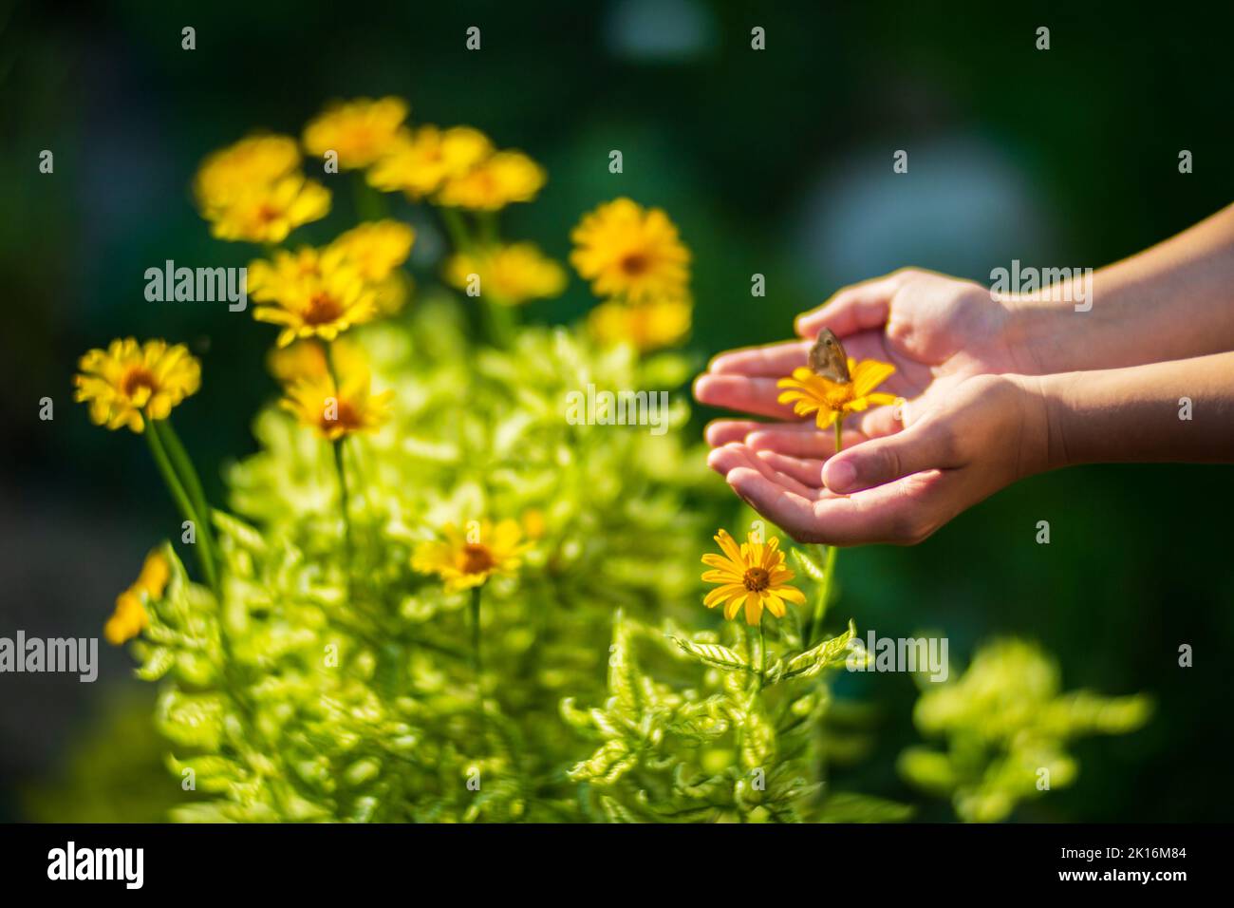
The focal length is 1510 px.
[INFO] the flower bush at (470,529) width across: 0.426 meters
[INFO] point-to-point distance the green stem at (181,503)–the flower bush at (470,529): 0.138 meters
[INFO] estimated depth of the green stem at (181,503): 0.722 meters
